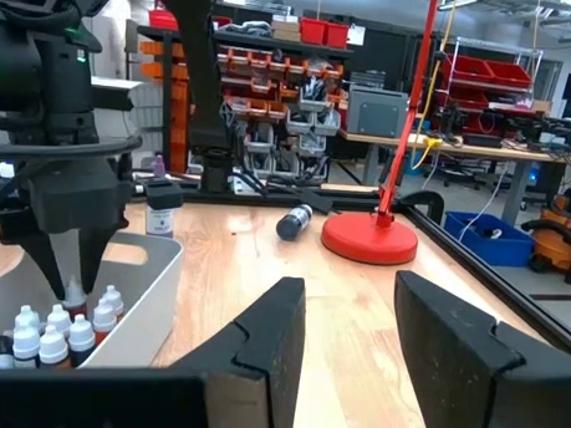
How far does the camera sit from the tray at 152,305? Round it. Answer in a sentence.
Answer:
The camera sees the tray at 152,305 at a depth of 12 in.
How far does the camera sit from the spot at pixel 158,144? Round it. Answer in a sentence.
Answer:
The camera sees the spot at pixel 158,144 at a depth of 116 in.
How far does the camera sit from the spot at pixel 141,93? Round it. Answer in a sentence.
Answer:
The camera sees the spot at pixel 141,93 at a depth of 112 in.
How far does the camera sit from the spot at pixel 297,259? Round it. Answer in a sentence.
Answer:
The camera sees the spot at pixel 297,259 at a depth of 21 in.
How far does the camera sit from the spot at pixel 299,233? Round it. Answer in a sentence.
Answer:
The camera sees the spot at pixel 299,233 at a depth of 25 in.
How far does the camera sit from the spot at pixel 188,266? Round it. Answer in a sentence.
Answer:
The camera sees the spot at pixel 188,266 at a depth of 20 in.
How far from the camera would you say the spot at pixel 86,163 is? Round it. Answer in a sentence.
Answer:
Looking through the camera, the spot at pixel 86,163 is about 11 in away.
